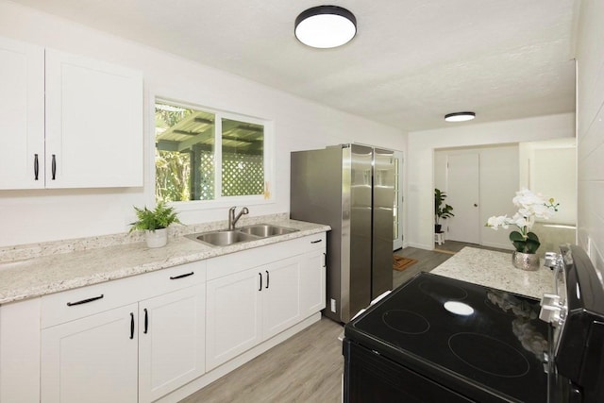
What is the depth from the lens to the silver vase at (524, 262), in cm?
153.7
